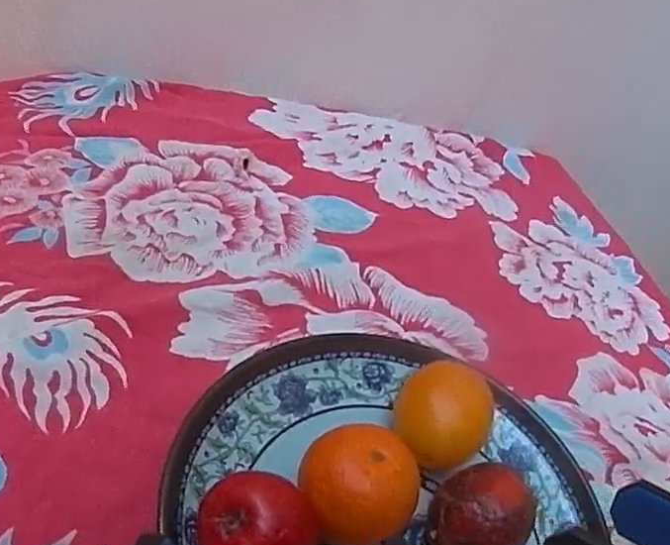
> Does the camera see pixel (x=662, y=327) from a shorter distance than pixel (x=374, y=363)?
no
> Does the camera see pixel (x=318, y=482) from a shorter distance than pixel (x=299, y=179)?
yes
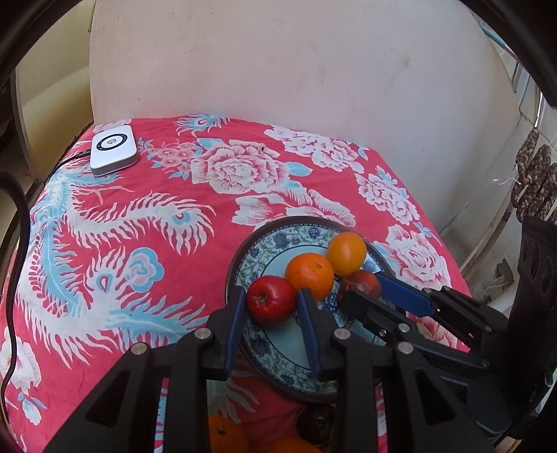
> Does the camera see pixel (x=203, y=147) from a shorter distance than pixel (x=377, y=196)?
yes
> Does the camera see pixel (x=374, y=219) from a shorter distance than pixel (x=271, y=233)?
no
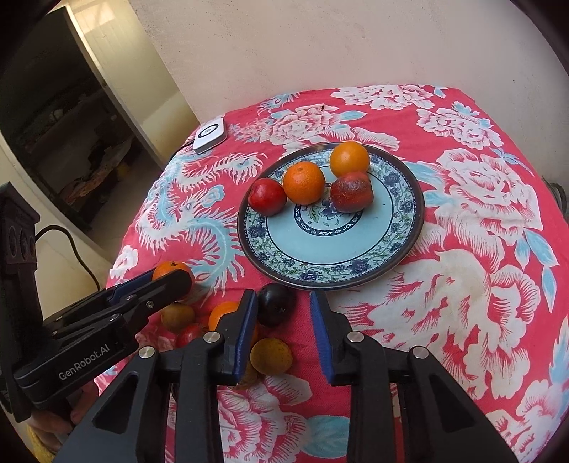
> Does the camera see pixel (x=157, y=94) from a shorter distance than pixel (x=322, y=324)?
no
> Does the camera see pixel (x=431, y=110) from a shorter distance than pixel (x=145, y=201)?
yes
